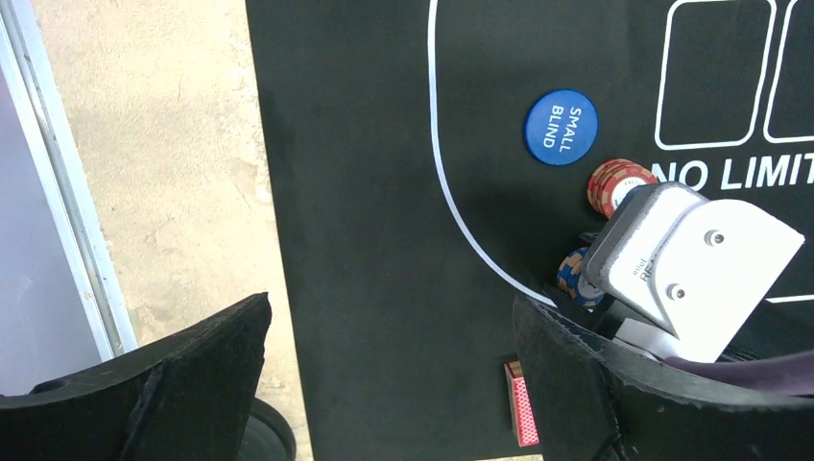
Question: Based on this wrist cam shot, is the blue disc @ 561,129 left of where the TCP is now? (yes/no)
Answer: No

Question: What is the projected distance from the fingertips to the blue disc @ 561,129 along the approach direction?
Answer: Still 14.9 cm.

